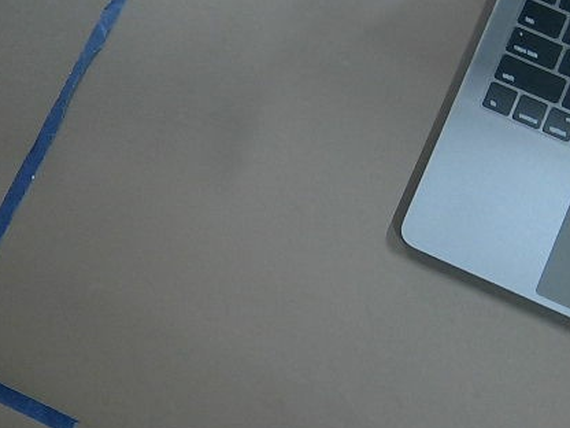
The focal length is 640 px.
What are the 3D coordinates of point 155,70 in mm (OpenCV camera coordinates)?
(-78, -86, 379)

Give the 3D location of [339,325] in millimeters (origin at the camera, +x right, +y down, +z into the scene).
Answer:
(31, 64, 370)

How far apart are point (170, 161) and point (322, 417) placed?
0.172 m

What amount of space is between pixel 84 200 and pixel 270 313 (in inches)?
5.00

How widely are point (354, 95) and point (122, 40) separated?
14.3cm

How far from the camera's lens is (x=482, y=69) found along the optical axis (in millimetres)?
383

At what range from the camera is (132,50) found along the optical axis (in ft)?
1.245

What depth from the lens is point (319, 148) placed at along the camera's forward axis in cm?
37.8

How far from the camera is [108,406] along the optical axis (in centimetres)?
36.2

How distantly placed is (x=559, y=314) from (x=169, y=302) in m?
0.227

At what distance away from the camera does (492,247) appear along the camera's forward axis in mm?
374

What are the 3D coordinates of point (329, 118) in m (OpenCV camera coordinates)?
(0.027, -0.057, 0.380)

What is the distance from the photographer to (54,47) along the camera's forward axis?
378 millimetres

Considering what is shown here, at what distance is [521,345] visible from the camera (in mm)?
372

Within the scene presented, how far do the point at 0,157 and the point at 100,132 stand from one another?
60 millimetres

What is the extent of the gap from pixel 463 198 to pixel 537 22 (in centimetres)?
11.7

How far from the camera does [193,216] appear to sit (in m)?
0.373

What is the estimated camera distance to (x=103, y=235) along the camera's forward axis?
370 mm
